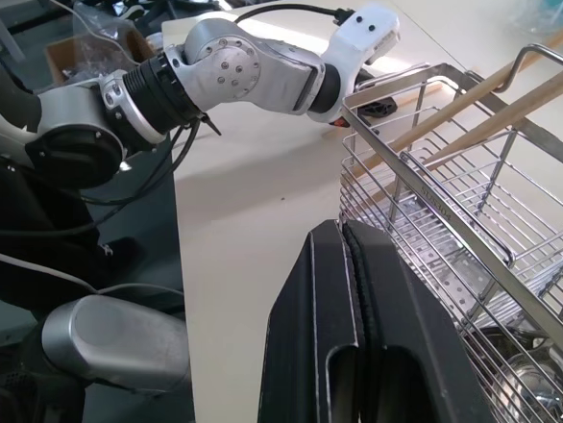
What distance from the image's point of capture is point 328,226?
3.41 inches

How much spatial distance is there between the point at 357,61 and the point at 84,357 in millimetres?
406

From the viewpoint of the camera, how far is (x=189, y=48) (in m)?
0.289

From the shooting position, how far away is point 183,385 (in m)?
0.500

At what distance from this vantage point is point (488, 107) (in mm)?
205

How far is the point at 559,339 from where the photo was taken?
0.137m

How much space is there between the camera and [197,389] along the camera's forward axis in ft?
0.879

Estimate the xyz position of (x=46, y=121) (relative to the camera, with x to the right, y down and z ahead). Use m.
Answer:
(-0.176, -0.068, 0.280)

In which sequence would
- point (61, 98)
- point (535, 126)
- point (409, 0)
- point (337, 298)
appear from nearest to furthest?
point (337, 298)
point (535, 126)
point (61, 98)
point (409, 0)

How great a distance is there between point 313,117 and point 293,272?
0.328 m

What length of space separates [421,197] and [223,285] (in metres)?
0.192

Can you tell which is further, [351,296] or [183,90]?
[183,90]

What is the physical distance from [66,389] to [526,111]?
0.439 m

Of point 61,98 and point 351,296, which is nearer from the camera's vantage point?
point 351,296

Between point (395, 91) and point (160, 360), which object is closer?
point (395, 91)

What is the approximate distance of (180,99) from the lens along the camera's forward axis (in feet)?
0.983

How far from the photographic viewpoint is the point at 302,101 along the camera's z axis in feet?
1.122

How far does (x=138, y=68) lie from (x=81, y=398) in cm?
32.1

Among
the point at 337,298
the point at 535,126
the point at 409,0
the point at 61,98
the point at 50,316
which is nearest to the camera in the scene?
the point at 337,298

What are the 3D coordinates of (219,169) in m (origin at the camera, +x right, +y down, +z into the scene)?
(-0.067, -0.046, 0.412)

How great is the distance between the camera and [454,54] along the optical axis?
0.529 meters

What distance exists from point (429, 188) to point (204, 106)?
7.93 inches

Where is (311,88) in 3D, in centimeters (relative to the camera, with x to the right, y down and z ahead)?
(2.7, -11.0, 33.4)
